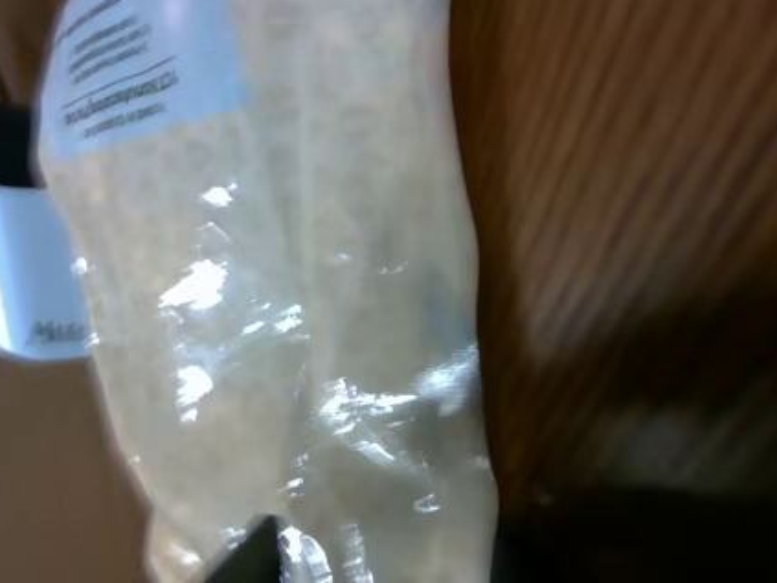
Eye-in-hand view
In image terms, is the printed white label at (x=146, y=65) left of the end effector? Yes
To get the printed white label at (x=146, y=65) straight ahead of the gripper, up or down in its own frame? Shift up.
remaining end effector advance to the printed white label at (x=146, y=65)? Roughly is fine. It's 0.06 metres.
